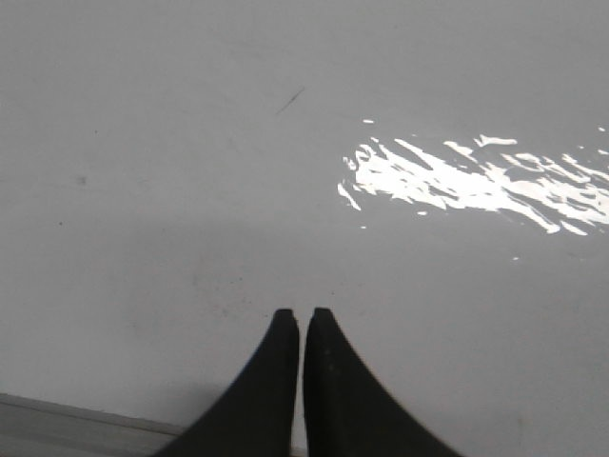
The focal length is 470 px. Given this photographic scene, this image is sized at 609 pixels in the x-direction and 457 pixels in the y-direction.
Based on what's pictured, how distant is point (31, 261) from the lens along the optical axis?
0.579 ft

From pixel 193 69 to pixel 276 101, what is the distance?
0.039 meters

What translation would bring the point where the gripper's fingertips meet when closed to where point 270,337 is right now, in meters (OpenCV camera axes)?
(-0.007, -0.007, -0.020)

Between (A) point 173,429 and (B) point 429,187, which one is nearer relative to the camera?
(A) point 173,429

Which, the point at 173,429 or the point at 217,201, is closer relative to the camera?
the point at 173,429

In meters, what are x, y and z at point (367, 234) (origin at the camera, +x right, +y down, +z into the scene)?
(0.024, 0.010, 0.181)

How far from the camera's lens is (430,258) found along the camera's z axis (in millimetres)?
178

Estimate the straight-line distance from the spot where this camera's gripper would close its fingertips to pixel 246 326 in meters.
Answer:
0.059

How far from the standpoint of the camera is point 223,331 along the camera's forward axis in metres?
0.170

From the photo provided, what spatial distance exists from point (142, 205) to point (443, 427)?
136 mm

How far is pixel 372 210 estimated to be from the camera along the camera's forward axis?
18.4cm

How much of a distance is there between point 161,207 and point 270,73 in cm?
7.3

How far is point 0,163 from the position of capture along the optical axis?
188 mm

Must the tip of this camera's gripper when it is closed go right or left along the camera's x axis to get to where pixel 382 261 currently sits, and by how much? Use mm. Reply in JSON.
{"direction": "right", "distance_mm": 30}

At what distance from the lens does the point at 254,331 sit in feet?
0.557

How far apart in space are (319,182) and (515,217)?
0.254 feet

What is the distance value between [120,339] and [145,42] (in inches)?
4.88

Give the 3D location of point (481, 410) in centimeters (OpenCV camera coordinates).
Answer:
(6.1, 6.9, 16.2)

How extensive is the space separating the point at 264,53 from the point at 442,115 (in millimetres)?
81

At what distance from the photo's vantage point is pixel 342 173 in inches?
7.42

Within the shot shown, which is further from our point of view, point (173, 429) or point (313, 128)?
point (313, 128)

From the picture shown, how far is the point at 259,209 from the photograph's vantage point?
0.184 metres

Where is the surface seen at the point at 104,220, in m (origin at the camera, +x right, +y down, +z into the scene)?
(-0.077, 0.004, 0.182)

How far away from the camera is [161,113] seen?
195 millimetres

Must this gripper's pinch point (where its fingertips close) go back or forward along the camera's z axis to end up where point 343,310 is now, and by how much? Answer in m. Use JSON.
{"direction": "forward", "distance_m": 0.055}
